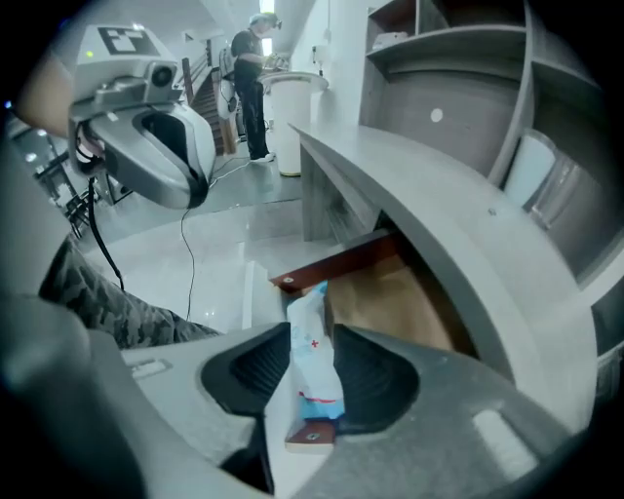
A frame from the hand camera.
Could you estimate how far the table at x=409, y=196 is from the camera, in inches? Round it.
3
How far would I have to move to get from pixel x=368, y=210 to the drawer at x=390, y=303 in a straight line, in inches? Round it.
5
